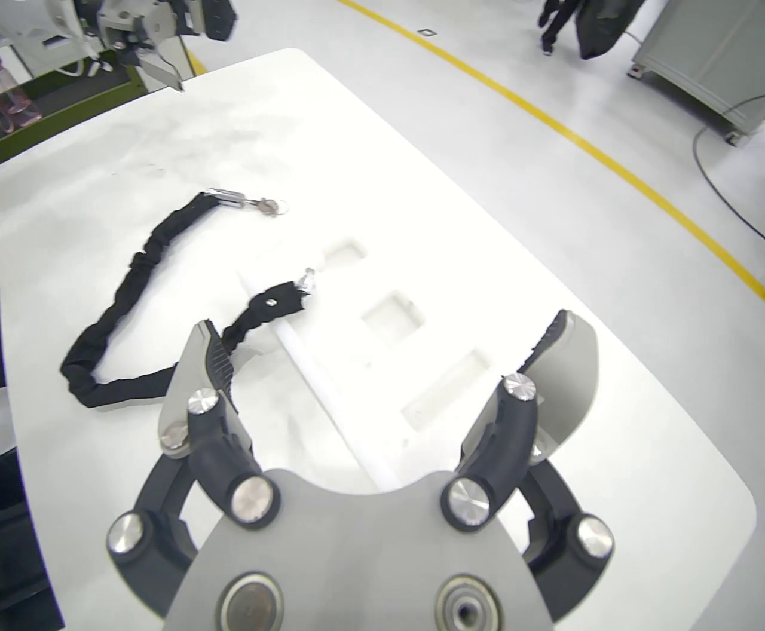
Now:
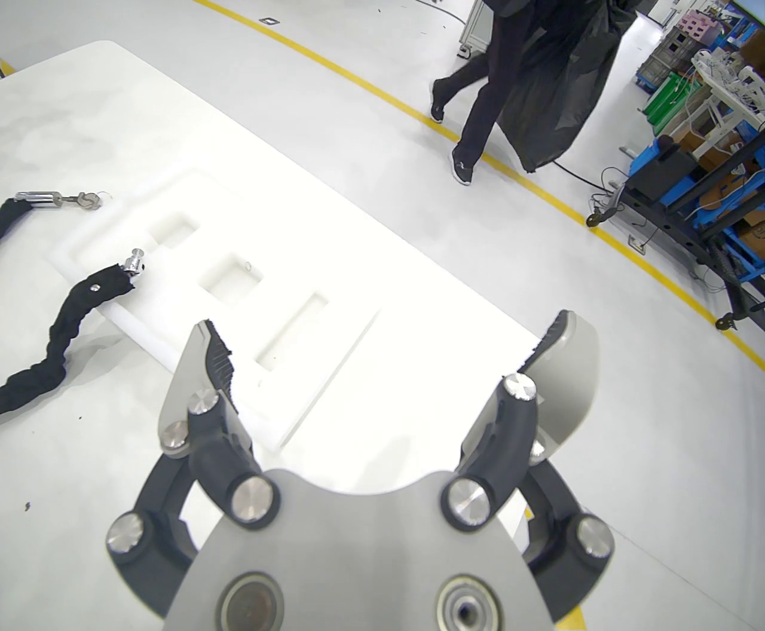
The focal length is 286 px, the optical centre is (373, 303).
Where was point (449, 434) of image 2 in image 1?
hidden
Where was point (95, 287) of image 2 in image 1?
[271, 301]
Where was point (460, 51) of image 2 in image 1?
[631, 70]
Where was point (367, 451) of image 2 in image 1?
hidden
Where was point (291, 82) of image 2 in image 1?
[438, 93]
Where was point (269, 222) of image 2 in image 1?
[436, 260]
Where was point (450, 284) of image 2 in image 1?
[628, 368]
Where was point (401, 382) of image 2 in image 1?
hidden
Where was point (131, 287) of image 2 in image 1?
[301, 307]
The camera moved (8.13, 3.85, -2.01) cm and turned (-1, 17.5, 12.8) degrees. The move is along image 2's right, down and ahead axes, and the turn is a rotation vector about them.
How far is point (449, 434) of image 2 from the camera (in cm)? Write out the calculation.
Same point in image 1: hidden, so can't triangulate
Depth by eye ≈ 30.0 cm
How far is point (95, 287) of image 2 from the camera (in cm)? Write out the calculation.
Same point in image 1: (271, 301)
Lens distortion: too large to triangulate
Depth by eye ≈ 23.9 cm
